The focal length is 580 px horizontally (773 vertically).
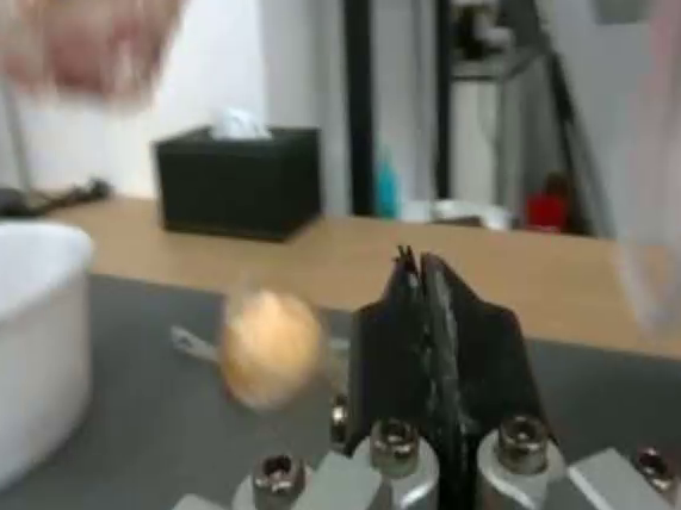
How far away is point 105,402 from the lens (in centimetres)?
47.1

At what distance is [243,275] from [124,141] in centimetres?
43.6

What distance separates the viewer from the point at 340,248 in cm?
73.6

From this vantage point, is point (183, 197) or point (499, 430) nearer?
point (499, 430)

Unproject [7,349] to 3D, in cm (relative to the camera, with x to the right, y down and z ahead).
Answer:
(-20.7, 4.5, 37.0)

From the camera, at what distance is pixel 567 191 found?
8.716 ft

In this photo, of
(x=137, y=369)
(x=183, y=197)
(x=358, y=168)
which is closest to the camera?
(x=137, y=369)

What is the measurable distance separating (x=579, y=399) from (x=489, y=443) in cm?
37.0

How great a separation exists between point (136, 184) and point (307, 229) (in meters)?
0.37

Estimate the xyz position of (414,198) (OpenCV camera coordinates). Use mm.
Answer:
(178, -101, 1384)

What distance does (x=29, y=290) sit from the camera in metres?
0.52

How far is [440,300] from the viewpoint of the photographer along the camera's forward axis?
0.12 m

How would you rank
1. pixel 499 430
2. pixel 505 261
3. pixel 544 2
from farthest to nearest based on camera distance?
pixel 544 2 > pixel 505 261 > pixel 499 430

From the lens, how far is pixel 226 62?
88.2 cm

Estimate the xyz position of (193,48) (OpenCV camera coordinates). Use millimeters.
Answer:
(-220, -234, 899)

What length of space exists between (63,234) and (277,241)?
304 mm

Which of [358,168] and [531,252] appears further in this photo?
[358,168]

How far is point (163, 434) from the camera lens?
0.43 meters

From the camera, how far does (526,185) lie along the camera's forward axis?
2666 mm

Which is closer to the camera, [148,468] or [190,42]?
[148,468]

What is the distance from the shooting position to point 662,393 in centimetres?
41.7

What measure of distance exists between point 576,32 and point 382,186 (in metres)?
1.91

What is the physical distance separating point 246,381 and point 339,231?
1.213 ft
